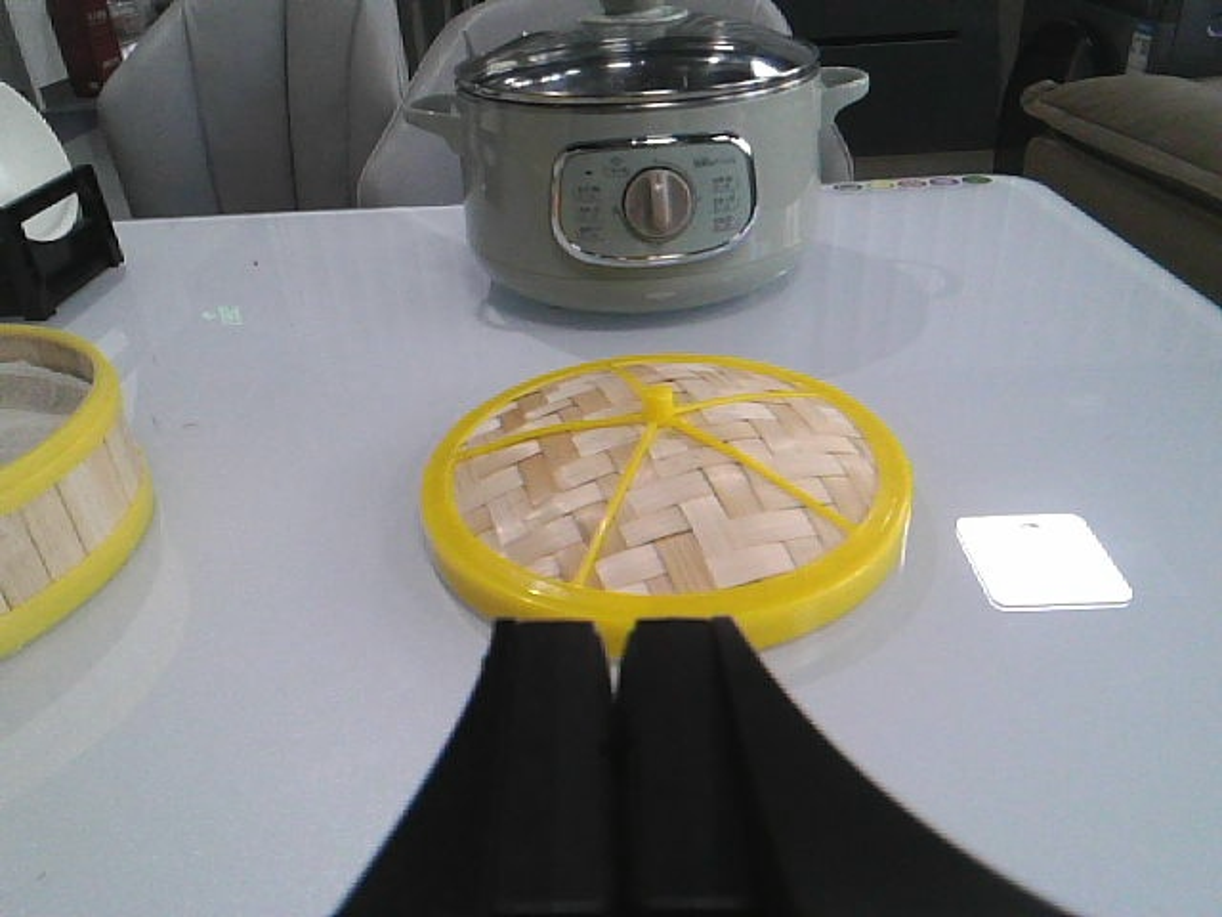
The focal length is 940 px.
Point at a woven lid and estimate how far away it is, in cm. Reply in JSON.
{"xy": [621, 491], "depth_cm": 38.2}
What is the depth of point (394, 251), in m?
0.756
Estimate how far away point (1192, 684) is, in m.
0.325
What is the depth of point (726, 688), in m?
0.094
